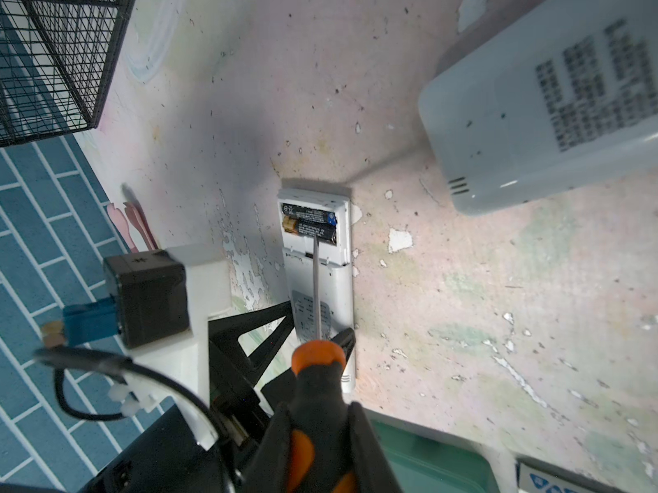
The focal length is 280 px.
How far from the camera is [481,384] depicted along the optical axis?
0.163 m

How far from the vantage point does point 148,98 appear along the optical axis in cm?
26.1

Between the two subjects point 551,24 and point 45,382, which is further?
point 45,382

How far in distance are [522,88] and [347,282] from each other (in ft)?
0.411

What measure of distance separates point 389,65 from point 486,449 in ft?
0.716

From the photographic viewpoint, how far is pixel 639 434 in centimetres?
12.4

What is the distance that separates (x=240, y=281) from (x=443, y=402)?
21.2 cm

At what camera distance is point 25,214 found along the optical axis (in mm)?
439

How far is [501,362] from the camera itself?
0.150 metres

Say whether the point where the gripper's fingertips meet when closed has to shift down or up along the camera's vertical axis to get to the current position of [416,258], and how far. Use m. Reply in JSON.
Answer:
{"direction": "up", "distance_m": 0.048}

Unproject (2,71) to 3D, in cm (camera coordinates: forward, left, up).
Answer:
(42.5, 51.3, 25.7)

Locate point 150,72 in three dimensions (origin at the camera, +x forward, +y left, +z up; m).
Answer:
(0.242, 0.157, 0.142)

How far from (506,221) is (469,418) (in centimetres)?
12.6

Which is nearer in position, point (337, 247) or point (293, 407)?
point (293, 407)

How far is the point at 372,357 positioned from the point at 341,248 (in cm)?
9.2

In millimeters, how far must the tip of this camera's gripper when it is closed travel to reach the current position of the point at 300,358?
19

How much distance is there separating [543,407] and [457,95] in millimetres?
150

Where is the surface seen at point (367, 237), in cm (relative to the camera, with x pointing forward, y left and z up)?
(17.1, -2.3, 0.4)

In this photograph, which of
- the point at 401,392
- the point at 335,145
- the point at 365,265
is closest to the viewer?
the point at 335,145

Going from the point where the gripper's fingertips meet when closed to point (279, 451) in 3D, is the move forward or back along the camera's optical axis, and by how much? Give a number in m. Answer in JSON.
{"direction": "back", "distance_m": 0.031}

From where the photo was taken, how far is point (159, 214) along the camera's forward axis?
0.360 m

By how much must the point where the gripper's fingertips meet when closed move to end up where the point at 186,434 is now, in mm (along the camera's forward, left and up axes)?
(32, 62, -29)

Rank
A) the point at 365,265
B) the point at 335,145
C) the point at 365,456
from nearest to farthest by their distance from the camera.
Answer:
the point at 365,456, the point at 335,145, the point at 365,265

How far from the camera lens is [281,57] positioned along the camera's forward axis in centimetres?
15.8

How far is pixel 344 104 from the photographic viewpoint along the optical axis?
0.147 m

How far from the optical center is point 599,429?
133 mm
